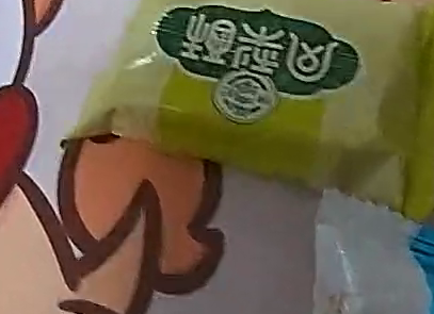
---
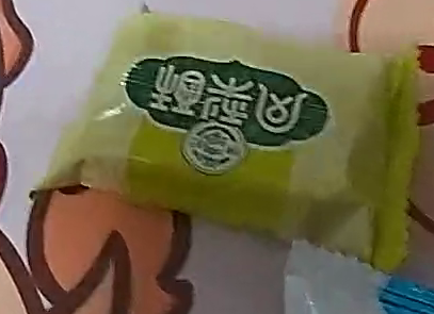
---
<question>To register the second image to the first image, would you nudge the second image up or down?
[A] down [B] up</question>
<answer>[B]</answer>
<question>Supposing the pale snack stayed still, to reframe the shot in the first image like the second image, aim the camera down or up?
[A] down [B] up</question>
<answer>[B]</answer>
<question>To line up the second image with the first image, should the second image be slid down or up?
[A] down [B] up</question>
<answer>[B]</answer>
